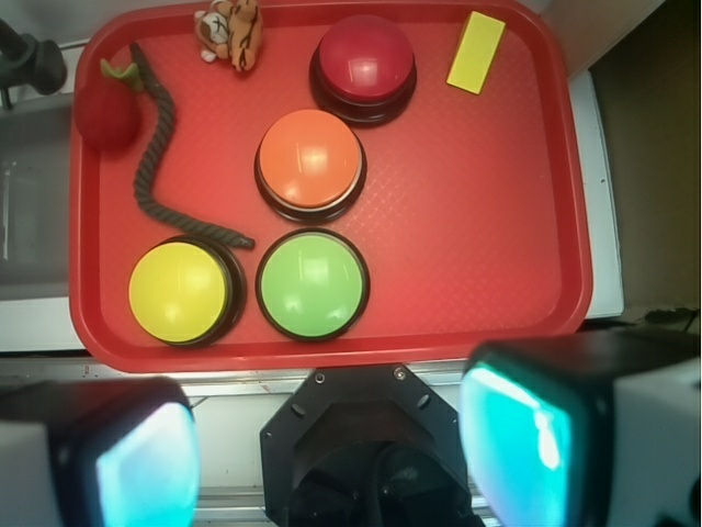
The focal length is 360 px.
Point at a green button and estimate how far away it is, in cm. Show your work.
Location: (312, 284)
Edges: (257, 284), (368, 284)
Apparent span = 368 - 257 = 111 px
Real span ≈ 7.8 cm
Distance from the camera = focal length * real span / apparent span = 360 * 7.8 / 111 = 25.3 cm
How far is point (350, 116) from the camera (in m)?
0.279
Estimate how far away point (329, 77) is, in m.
0.264
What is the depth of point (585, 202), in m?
0.286
